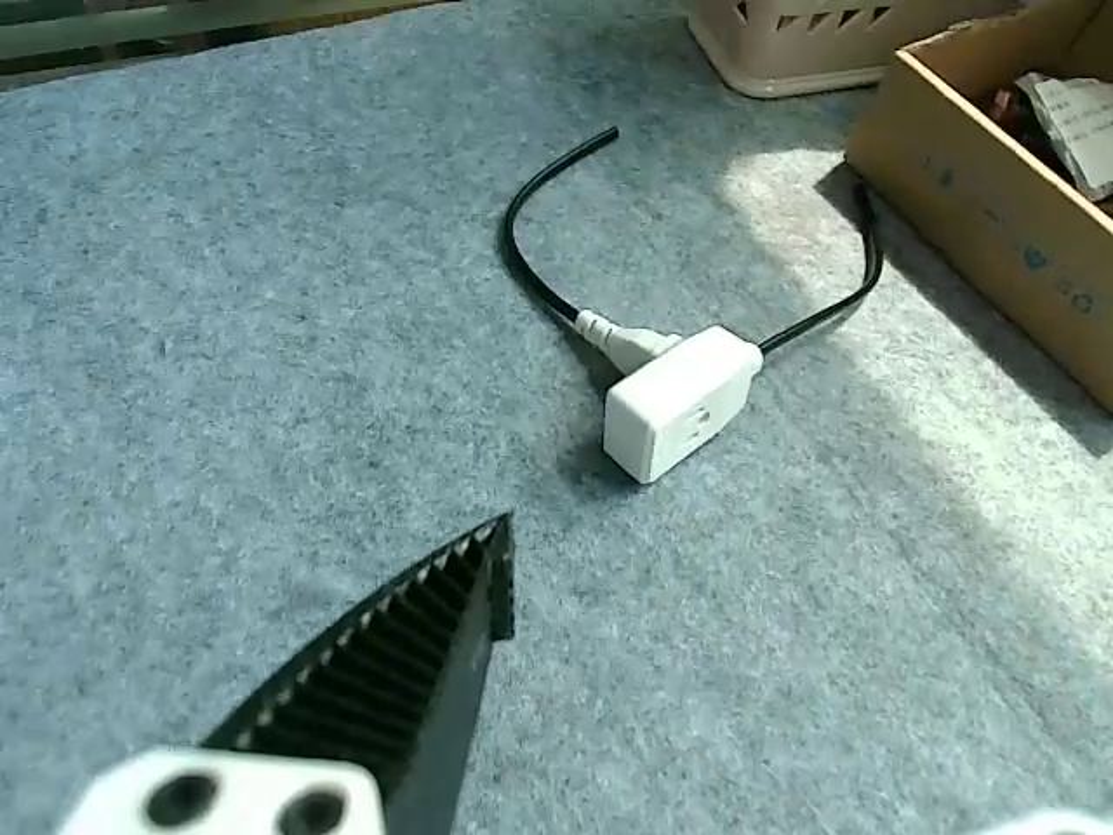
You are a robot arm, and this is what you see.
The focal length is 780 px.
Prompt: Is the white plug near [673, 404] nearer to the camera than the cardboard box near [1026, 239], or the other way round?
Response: the white plug

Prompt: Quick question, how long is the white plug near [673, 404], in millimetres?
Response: 57 millimeters

